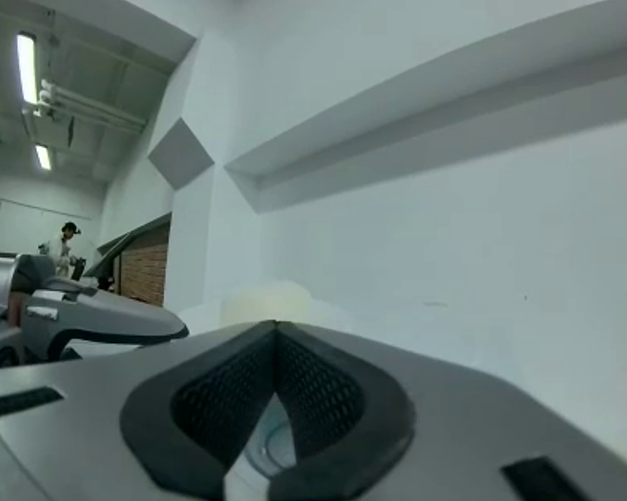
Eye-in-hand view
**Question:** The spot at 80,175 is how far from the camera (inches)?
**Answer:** about 138.7in

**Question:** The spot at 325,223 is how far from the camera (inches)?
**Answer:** about 27.0in

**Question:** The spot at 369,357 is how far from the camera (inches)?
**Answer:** about 3.4in

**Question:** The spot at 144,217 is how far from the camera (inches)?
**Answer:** about 62.3in

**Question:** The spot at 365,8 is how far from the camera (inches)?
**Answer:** about 17.3in

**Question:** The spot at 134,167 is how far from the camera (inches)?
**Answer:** about 87.1in

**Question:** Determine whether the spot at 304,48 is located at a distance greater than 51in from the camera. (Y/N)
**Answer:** N

